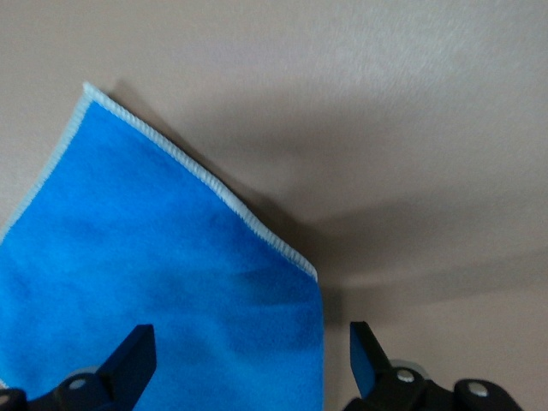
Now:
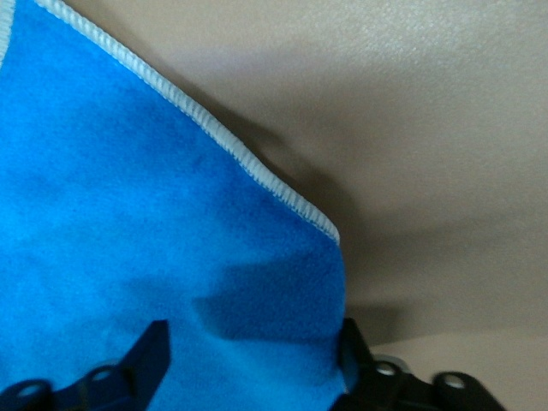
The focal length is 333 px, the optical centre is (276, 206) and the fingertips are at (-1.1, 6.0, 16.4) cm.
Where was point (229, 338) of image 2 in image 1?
[232, 351]
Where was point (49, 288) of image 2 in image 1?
[84, 310]
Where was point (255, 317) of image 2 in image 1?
[253, 332]
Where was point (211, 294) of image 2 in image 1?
[219, 315]
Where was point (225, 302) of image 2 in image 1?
[230, 322]
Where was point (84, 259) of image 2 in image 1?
[116, 287]
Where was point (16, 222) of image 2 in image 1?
[67, 258]
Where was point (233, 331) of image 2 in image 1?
[235, 345]
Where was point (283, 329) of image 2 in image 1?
[275, 341]
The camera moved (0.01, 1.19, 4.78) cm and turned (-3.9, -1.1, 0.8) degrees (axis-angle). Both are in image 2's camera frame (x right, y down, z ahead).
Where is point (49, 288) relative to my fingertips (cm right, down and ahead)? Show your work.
In image 1: (84, 310)
Lens distortion: small
Without the rotation = (84, 310) rotated by (3.9, 1.1, -0.8) degrees = (97, 287)
Shift in x = 97 - 49 = 48 px
Pixels from centre = 97 - 276 = -179 px
Depth = (focal length * move right - pixels from centre * move ahead) / shift = (333 * 0.01 - (-179) * 4.78) / 48 = (3.33 - (-855.62)) / 48 = 858.95 / 48 = 17.9 cm
Right of the camera ~ -12.4 cm
Down from the camera ~ 4.4 cm
From the fingertips = (right, down, depth) - fingertips = (-12.4, 4.4, 17.9) - (-1.1, 6.0, 16.4) = (-11.3, -1.6, 1.5) cm
Would closing now pinch that exact spot? no
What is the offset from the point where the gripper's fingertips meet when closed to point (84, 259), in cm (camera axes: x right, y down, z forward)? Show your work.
In image 1: (116, 287)
Lens distortion: small
Without the rotation = (116, 287) rotated by (3.9, 1.1, -0.8) degrees = (127, 265)
Shift in x = 127 - 84 = 43 px
Pixels from centre = 127 - 276 = -149 px
Depth = (focal length * move right - pixels from centre * move ahead) / shift = (333 * 0.01 - (-149) * 4.78) / 43 = (3.33 - (-712.22)) / 43 = 715.55 / 43 = 16.6 cm
Right of the camera = (x - centre x) * depth / focal length = (84 - 276) * 16.6 / 333 = -9.6 cm
Down from the camera = (y - centre y) * depth / focal length = (259 - 206) * 16.6 / 333 = 2.6 cm
From the fingertips = (right, down, depth) - fingertips = (-9.6, 2.6, 16.6) - (-1.1, 6.0, 16.4) = (-8.5, -3.4, 0.2) cm
Would closing now pinch that exact spot? no
